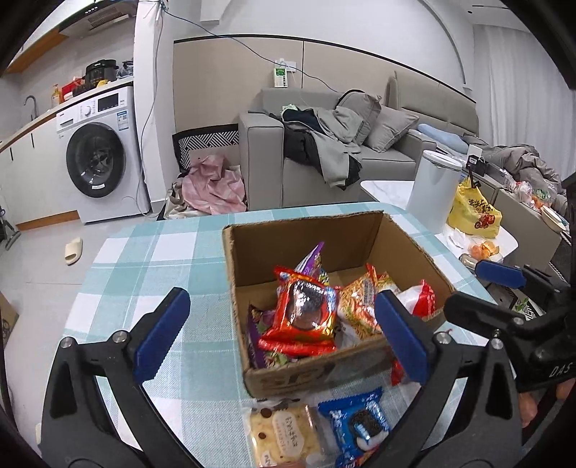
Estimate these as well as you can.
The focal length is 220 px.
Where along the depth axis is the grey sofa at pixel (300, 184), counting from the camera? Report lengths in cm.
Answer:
156.9 cm.
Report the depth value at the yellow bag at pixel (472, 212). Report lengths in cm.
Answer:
68.4 cm.
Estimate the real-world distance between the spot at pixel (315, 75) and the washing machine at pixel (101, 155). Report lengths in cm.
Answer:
198.9 cm.
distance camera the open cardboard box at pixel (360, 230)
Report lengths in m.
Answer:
0.339 m.
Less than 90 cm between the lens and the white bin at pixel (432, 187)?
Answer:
Yes.
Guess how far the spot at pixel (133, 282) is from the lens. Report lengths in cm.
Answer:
35.5 cm.
